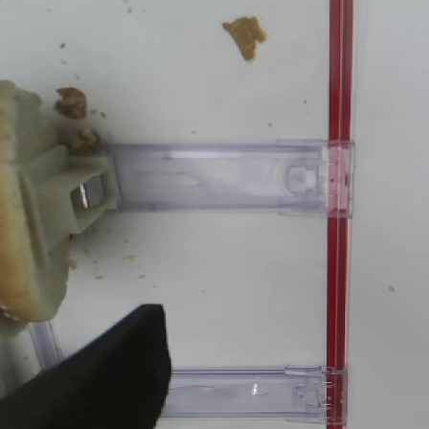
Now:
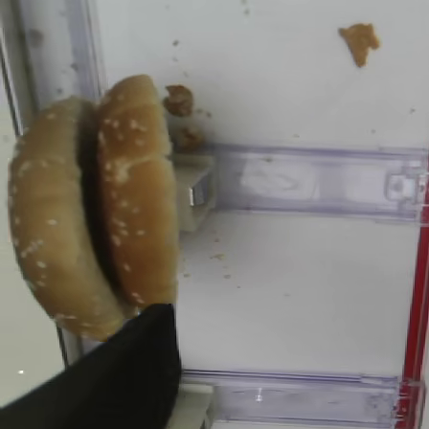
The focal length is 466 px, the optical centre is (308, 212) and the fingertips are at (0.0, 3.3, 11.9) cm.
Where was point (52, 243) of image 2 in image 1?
out of view
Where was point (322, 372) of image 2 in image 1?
[245, 365]
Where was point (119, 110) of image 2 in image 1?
out of view
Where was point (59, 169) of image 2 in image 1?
out of view
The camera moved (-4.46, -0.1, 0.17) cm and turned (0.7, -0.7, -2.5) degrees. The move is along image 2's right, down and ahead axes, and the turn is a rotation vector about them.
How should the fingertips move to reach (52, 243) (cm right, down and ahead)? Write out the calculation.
In image 1: out of view, so can't triangulate
Depth by eye ≈ 13.8 cm
Right of the camera = (x - centre x) × depth / focal length = (52 - 308) × 13.8 / 466 = -7.6 cm
Down from the camera = (y - centre y) × depth / focal length = (243 - 212) × 13.8 / 466 = 0.9 cm
From the fingertips = (right, down, depth) - fingertips = (-7.6, 0.9, 13.8) - (0.0, 3.3, 11.9) = (-7.6, -2.4, 1.9) cm
Would closing now pinch that exact spot? no
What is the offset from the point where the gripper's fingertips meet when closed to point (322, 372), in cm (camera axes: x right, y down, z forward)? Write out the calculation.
In image 1: (245, 365)
Lens distortion: small
Corrected for the turn = (245, 365) rotated by (-0.7, 0.7, 2.5) degrees = (244, 368)
Parallax in x = 244 - 322 = -78 px
Pixels from centre = 244 - 308 = -64 px
Depth = (focal length × move right - pixels from centre × move ahead) / parallax = (466 × (-4.46) - (-64) × 0.17) / (-78) = (-2078.36 - (-10.88)) / (-78) = -2067.48 / (-78) = 26.5 cm
Right of the camera = (x - centre x) × depth / focal length = (322 - 308) × 26.5 / 466 = 0.8 cm
Down from the camera = (y - centre y) × depth / focal length = (372 - 212) × 26.5 / 466 = 9.1 cm
From the fingertips = (right, down, depth) - fingertips = (0.8, 9.1, 26.5) - (0.0, 3.3, 11.9) = (0.8, 5.8, 14.6) cm
Would closing now pinch that exact spot? no
